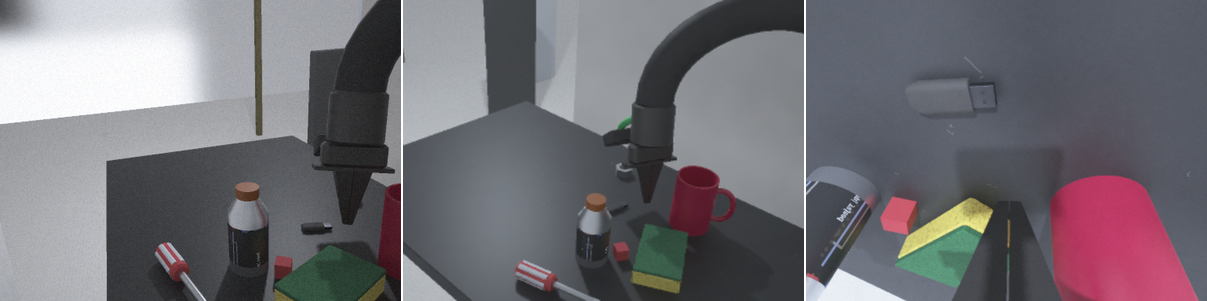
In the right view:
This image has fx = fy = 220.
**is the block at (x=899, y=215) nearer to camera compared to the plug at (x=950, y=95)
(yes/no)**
no

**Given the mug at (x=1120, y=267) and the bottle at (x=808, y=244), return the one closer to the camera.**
mug

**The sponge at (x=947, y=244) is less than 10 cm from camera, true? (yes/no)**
no

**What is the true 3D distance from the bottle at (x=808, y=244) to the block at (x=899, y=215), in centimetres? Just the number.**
5.6

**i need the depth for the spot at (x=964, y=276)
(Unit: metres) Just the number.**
0.080

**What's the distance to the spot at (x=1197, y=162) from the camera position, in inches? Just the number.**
5.2

